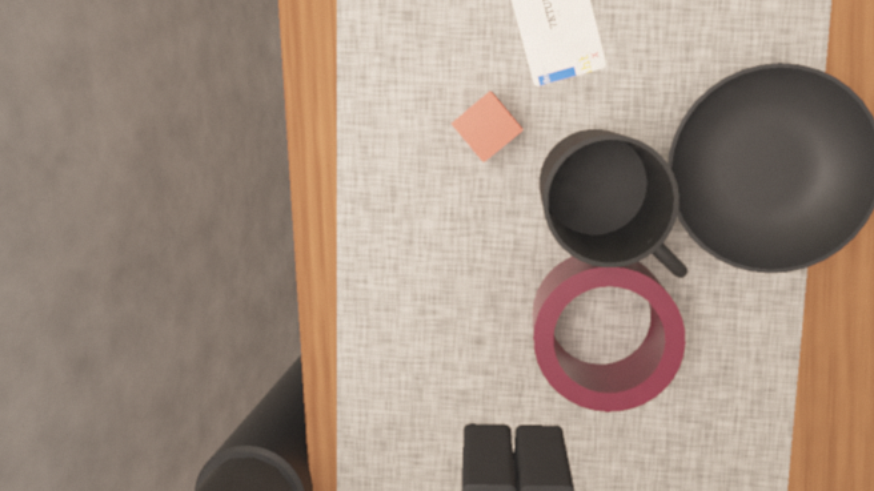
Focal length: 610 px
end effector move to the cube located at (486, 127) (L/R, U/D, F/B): left 0 centimetres, then up 1 centimetre, then forward 31 centimetres
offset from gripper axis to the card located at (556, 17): right 5 centimetres, then up 8 centimetres
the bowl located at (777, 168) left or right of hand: right
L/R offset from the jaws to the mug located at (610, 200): right 9 centimetres
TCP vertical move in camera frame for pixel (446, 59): up
